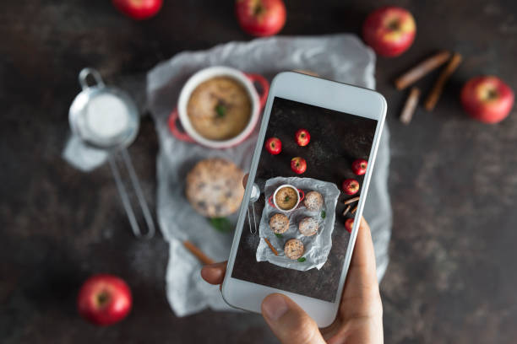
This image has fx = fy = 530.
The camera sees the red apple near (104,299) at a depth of 652 millimetres.
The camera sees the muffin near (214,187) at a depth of 658 millimetres.
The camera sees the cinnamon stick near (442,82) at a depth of 672 millimetres.
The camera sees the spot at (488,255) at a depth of 691 millimetres.
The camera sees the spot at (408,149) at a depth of 681 millimetres.
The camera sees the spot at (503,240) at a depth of 692 millimetres.
